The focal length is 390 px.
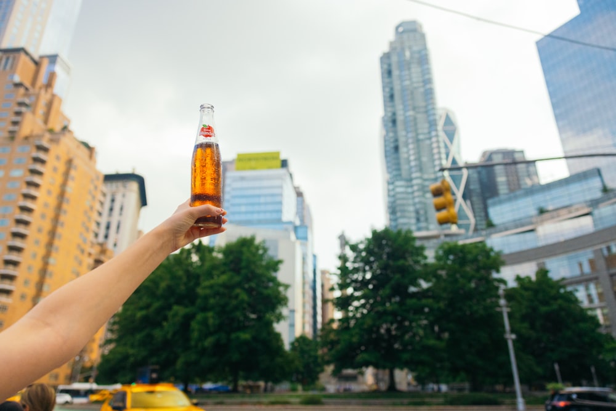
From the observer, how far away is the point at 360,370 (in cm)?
2859

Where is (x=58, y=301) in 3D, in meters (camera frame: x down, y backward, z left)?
(0.31, -1.24, 0.80)

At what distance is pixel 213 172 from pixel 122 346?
36.0 m

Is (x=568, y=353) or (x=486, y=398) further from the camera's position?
(x=568, y=353)

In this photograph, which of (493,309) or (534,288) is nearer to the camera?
(493,309)

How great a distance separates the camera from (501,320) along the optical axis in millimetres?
28750

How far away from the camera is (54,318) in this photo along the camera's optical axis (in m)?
1.20

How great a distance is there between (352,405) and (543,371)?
56.5ft

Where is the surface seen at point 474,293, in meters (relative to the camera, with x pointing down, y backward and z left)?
(6.66, -29.17, -12.56)

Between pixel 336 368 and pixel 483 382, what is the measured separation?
11.3m

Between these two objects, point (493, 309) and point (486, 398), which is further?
point (493, 309)

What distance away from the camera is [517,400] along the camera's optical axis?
878 inches

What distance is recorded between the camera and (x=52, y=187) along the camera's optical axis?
238 ft

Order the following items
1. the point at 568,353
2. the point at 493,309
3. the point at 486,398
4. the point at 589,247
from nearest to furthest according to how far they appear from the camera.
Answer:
the point at 486,398
the point at 493,309
the point at 568,353
the point at 589,247

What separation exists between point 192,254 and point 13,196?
5136cm

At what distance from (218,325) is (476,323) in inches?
755

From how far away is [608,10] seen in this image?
204 feet

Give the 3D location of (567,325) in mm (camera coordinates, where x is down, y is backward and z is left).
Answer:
(11114, -35688, -23966)

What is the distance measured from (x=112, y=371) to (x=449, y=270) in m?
30.0

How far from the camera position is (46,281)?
6775cm

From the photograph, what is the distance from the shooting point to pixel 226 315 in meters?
28.3

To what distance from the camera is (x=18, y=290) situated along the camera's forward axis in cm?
6288

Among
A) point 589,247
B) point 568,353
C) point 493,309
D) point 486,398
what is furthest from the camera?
point 589,247
